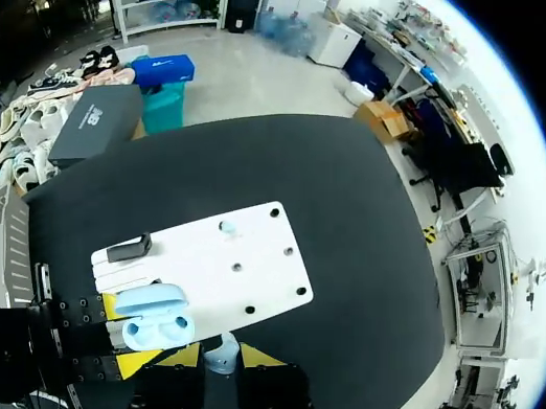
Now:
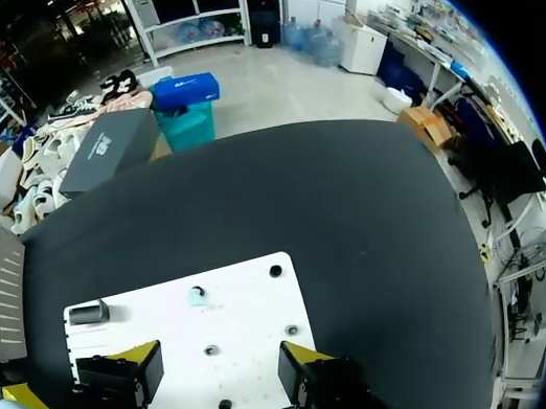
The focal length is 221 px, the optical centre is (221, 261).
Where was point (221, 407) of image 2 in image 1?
[247, 311]
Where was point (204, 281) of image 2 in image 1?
[226, 219]
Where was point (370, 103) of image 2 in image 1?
[332, 93]
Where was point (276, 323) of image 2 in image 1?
[278, 247]
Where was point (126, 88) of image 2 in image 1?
[107, 64]
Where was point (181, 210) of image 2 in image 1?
[201, 170]
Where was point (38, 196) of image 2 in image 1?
[19, 166]
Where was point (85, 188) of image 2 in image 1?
[80, 155]
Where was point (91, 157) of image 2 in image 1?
[82, 127]
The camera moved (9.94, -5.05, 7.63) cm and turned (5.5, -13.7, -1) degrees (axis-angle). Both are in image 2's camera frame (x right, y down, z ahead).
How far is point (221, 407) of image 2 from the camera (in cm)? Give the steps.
Same point in image 1: (247, 311)
Lens distortion: too large to triangulate
Depth ≈ 18.4 cm
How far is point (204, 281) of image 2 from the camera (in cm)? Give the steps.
Same point in image 1: (226, 219)
Lens distortion: small
With the camera's turn undone = (226, 219) rotated by (-5.5, 13.7, 1) degrees = (280, 240)
Disparity in x = 280 - 204 = 76 px
Pixels from centre = 280 - 221 = 59 px
Depth = (focal length * move right - pixels from centre * move ahead) / disparity = (221 * 9.94 - 59 * 7.63) / 76 = (2196.74 - 450.17) / 76 = 1746.57 / 76 = 23.0 cm
